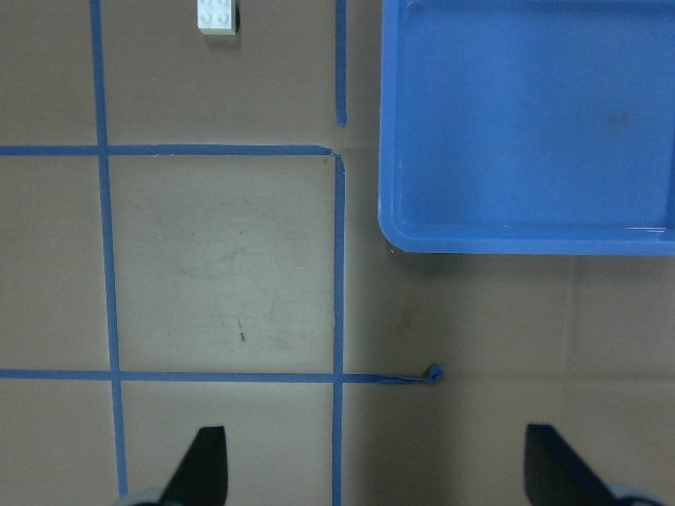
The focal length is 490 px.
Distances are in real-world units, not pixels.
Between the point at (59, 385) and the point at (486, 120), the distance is 533 millimeters.
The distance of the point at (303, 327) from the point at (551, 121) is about 326 millimeters.
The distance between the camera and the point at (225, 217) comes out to 507 millimeters.
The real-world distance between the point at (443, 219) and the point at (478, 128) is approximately 97 millimeters.
